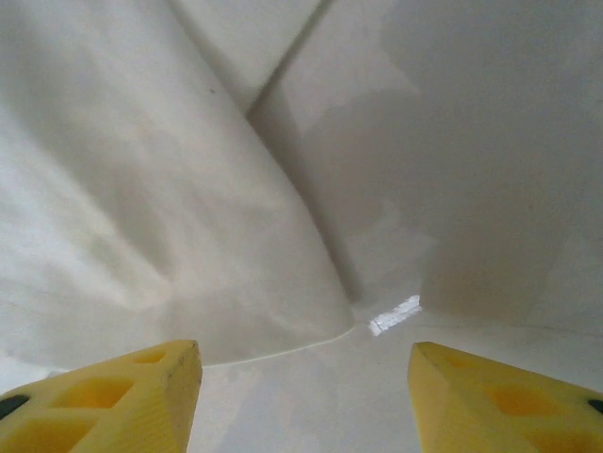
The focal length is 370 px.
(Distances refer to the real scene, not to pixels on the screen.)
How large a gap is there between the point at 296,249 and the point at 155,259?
2.15 inches

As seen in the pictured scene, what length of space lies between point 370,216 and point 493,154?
30mm

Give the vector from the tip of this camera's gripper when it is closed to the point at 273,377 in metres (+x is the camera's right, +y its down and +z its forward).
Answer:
(-0.011, 0.022, 0.043)

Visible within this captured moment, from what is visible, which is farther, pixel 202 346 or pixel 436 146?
pixel 202 346

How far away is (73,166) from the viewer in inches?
4.66

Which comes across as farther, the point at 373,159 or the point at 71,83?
the point at 71,83

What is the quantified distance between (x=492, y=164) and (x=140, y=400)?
0.080 meters

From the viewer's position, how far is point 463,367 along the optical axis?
7.7cm

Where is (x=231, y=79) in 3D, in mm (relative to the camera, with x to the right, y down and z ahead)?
(-16, -35, 87)

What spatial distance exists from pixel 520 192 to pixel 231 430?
0.518 ft

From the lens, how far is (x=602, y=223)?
73mm

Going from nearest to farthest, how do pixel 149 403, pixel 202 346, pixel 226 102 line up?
pixel 149 403
pixel 226 102
pixel 202 346

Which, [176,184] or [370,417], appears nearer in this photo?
[176,184]

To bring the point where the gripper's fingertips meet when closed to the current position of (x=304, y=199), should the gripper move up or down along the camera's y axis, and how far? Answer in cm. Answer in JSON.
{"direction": "up", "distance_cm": 4.1}

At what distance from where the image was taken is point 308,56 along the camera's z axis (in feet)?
0.256

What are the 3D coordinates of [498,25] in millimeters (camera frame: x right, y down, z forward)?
(35, -35, 64)

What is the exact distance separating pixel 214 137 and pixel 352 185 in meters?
0.037

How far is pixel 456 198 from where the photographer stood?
0.265ft

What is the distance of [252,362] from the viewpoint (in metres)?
0.137

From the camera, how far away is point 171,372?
0.253 ft

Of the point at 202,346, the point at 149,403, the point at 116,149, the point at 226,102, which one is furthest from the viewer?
the point at 202,346

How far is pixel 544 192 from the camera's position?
0.074 m

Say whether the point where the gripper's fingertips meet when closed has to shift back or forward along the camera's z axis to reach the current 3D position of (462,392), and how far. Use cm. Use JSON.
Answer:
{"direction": "back", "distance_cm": 2.6}

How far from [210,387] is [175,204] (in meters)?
0.088

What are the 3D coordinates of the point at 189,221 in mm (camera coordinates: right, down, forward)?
(-33, -2, 112)

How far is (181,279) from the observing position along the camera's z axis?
127mm

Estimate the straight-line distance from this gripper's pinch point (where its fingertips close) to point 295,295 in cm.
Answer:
2.2
